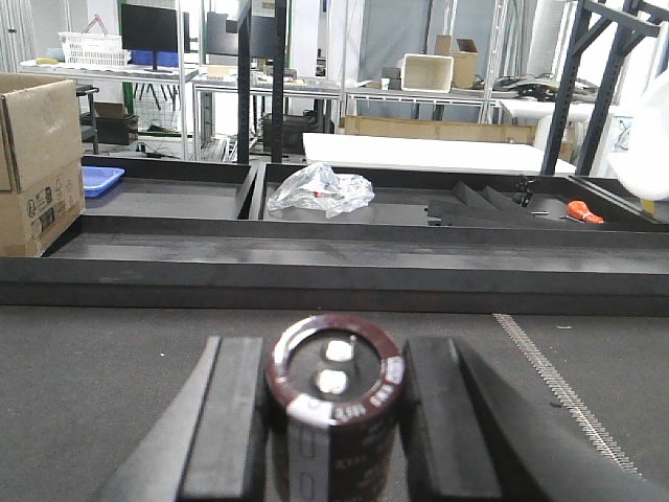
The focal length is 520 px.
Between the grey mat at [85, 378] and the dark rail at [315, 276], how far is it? Measured point to point, the dark rail at [315, 276] and the grey mat at [85, 378] are 0.324 metres apart.
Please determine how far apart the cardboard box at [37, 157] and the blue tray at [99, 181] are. The segment joining the cardboard box at [37, 157] and the blue tray at [99, 181] has a length of 0.778 metres.
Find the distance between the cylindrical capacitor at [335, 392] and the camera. The depth of the cylindrical capacitor at [335, 392] is 0.096 metres.
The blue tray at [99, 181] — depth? The distance from the camera to the blue tray at [99, 181] is 1.497 metres.
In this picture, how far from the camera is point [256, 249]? The z-distance from the camera to point [256, 249] is 0.982 metres.
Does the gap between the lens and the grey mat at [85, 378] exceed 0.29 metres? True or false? true
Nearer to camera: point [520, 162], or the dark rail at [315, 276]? Comparing point [520, 162] with the dark rail at [315, 276], the nearer to the camera is the dark rail at [315, 276].
